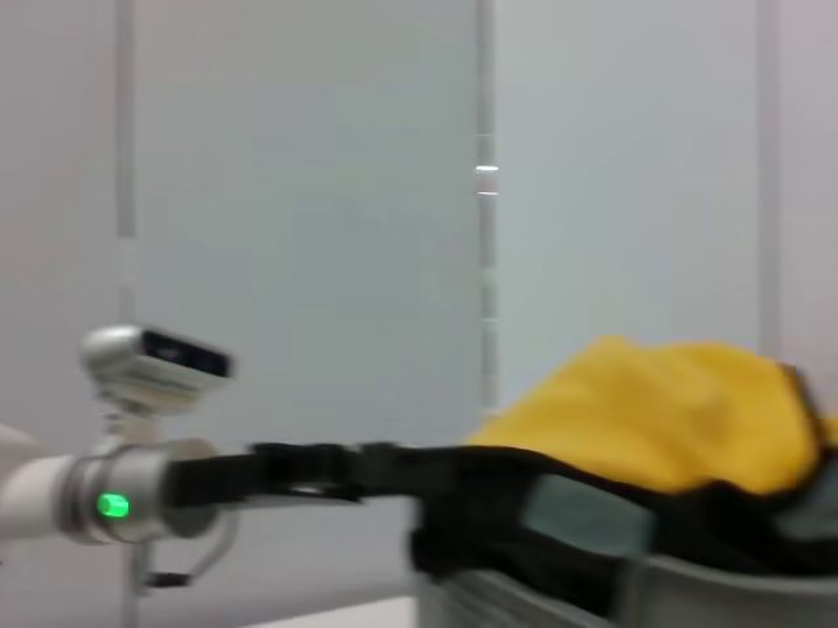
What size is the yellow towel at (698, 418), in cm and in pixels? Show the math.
True span ≈ 18.1 cm
Edges: (512, 406), (811, 426)
Span in the image = √((811 − 512)² + (426 − 406)²) = 300 px
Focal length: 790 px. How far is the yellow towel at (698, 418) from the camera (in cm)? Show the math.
Distance from the camera = focal length × true span / span in the image = 790 × 18.1 / 300 = 47.7 cm
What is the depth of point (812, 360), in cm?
57.0
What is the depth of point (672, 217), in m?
0.693
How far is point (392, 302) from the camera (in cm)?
88.8
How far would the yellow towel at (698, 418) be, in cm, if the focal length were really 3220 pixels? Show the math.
Distance from the camera = focal length × true span / span in the image = 3220 × 18.1 / 300 = 194.3 cm
